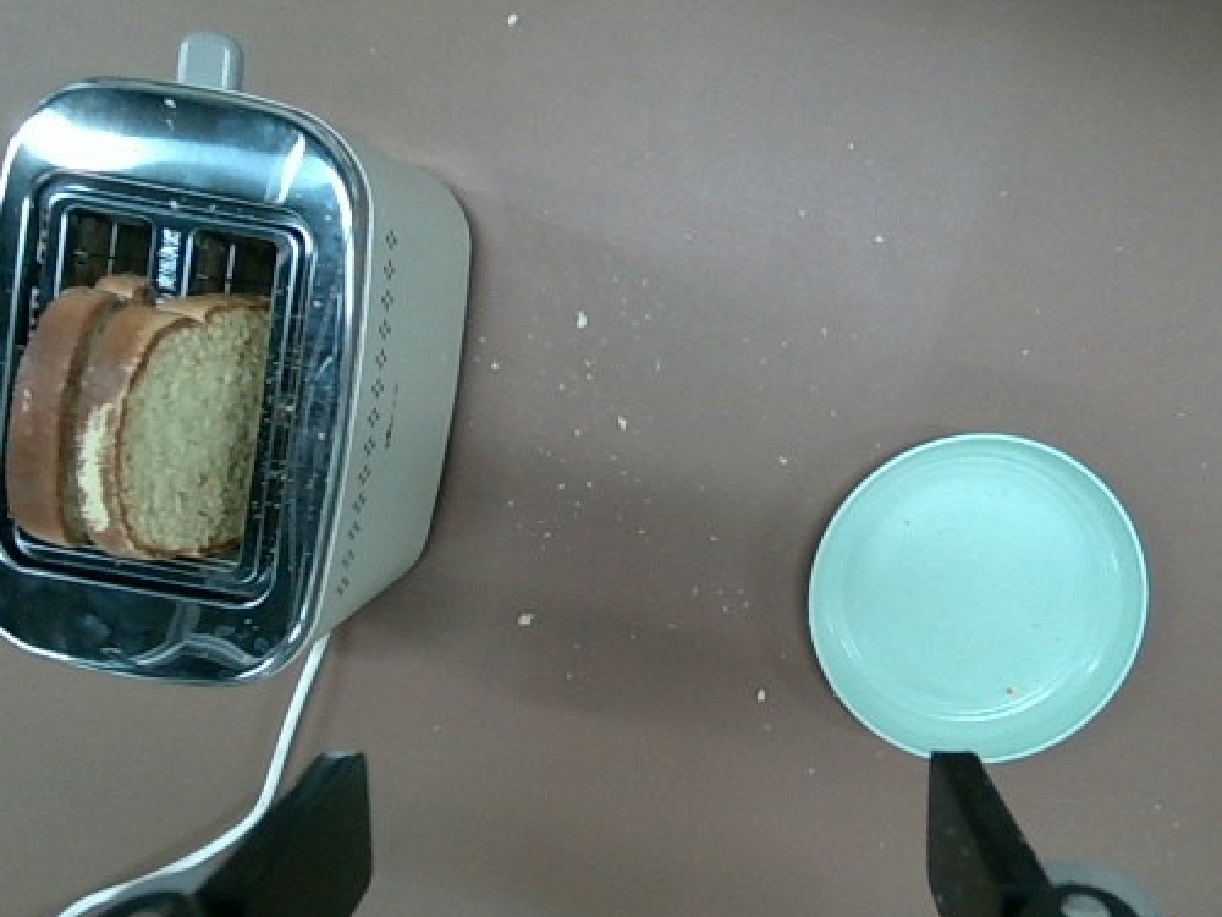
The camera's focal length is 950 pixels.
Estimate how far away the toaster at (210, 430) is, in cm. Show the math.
Physical size ≈ 24.3 cm
Opposite edges: (183, 680), (247, 96)
Apparent size = √((247 − 183)² + (680 − 96)²) = 587 px
Distance = focal length × physical size / apparent size = 950 × 24.3 / 587 = 39.3 cm
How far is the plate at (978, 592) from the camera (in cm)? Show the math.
Physical size ≈ 19.9 cm
Opposite edges: (810, 597), (1147, 597)
Apparent size = 1147 − 810 = 337 px
Distance = focal length × physical size / apparent size = 950 × 19.9 / 337 = 56.1 cm
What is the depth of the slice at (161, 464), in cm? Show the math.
Physical size ≈ 10.0 cm
Opposite edges: (150, 555), (182, 300)
Apparent size = √((182 − 150)² + (555 − 300)²) = 257 px
Distance = focal length × physical size / apparent size = 950 × 10.0 / 257 = 37.0 cm
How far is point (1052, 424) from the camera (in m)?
0.56
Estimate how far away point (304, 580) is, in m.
0.40
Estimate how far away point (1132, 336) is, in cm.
56.0
